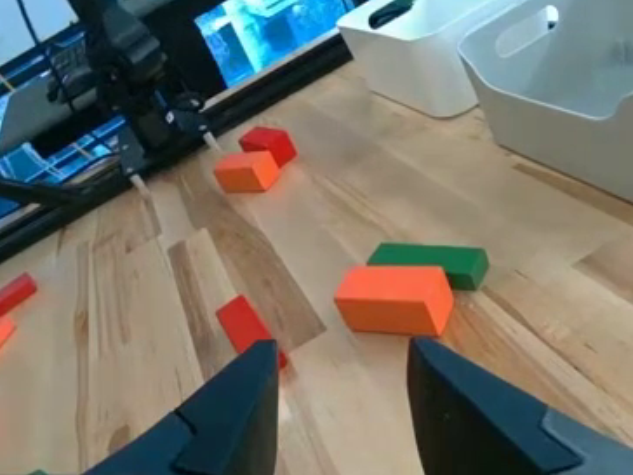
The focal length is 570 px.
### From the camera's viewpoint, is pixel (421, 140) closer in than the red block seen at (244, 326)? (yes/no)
no

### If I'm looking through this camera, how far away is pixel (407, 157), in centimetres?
~50.2 centimetres

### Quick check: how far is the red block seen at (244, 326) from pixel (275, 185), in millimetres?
~217 millimetres

